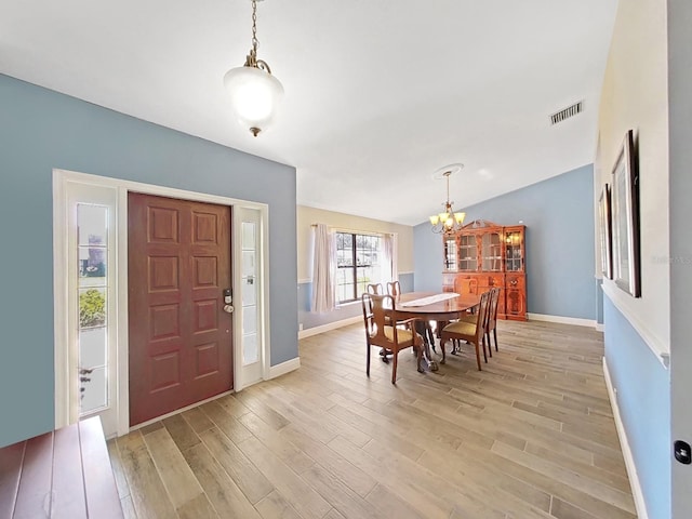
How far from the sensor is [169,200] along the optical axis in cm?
240

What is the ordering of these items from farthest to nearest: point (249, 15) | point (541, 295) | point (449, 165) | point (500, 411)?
point (541, 295), point (449, 165), point (500, 411), point (249, 15)

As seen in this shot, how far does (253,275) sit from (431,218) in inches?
103

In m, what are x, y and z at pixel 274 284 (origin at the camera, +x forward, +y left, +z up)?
(3.12, 0.81, -0.28)

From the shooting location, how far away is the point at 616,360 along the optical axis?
2.16 meters

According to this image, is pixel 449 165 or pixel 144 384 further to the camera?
pixel 449 165

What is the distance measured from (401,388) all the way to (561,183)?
5.09 meters

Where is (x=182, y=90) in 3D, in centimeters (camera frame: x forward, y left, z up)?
(191, 113, 116)

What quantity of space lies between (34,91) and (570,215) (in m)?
7.05

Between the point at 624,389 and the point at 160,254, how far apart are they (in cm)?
355

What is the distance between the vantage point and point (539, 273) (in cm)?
556

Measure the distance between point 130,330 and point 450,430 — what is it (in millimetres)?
2592

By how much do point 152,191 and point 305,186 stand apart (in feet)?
6.55

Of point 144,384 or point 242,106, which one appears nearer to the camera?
point 242,106

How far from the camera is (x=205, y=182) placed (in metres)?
2.57

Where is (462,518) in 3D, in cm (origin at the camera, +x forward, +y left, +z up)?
(140, -58, -130)

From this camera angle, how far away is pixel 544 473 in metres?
1.68

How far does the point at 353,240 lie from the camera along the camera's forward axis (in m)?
5.84

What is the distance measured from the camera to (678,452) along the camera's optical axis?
2.33 feet

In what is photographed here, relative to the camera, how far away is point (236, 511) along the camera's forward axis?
4.82ft

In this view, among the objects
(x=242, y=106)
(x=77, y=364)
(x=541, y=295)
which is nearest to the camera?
(x=242, y=106)

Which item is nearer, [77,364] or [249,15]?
[249,15]

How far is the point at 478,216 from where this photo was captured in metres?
6.30
